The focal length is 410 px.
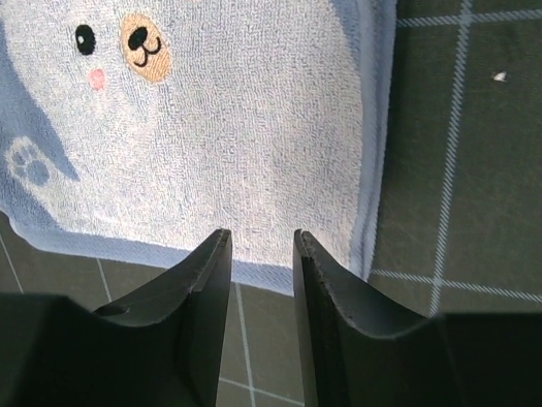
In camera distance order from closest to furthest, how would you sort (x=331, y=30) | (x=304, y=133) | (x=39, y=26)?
(x=331, y=30), (x=304, y=133), (x=39, y=26)

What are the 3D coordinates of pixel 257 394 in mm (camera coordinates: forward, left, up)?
(268, 9, -125)

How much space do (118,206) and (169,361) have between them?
0.191 meters

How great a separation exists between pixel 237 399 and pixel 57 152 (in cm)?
19.9

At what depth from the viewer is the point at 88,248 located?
256mm

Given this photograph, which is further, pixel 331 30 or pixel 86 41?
pixel 86 41

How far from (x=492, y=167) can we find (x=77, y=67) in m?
0.195

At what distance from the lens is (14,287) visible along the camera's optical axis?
340 mm

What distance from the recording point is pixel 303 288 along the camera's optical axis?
0.117 meters

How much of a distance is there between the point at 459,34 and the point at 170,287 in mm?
127

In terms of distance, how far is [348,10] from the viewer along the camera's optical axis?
0.473 feet

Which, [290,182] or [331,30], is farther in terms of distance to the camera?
[290,182]

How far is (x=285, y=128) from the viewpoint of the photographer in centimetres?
17.4

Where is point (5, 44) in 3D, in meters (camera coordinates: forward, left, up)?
(0.213, 0.143, 0.086)

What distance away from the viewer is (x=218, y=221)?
20.6cm

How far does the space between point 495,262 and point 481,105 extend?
66 millimetres

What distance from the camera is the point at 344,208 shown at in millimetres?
179

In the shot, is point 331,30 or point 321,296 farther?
point 331,30

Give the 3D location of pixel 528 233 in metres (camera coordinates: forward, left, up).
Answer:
(0.157, -0.100, -0.012)

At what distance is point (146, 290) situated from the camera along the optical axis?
0.087m

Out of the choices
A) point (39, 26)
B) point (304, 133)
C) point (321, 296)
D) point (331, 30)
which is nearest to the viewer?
point (321, 296)

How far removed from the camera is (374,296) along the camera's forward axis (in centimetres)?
8.7

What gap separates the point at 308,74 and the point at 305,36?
0.047ft
